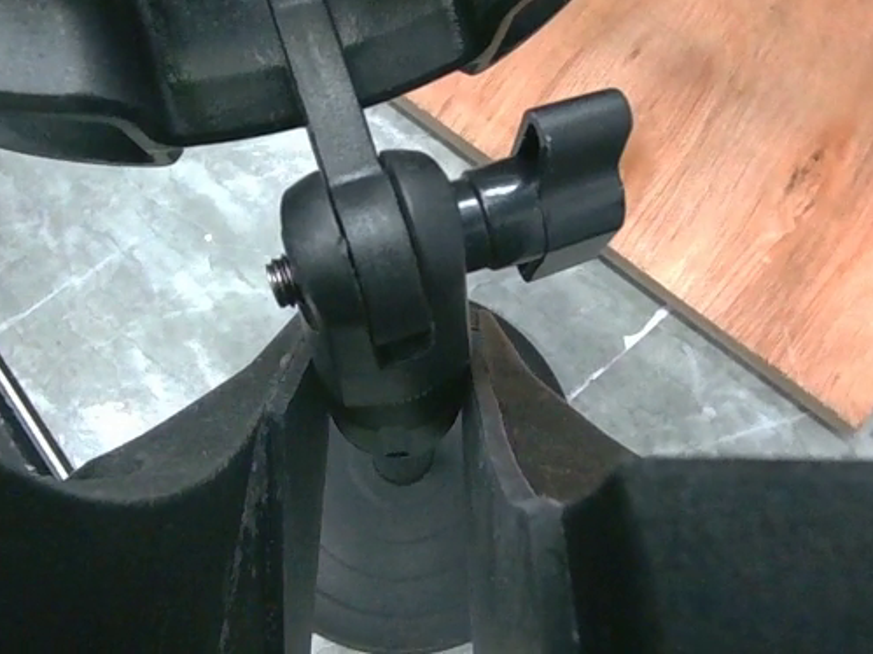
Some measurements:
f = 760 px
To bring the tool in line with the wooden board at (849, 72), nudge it right.
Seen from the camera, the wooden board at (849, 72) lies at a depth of 27 centimetres.
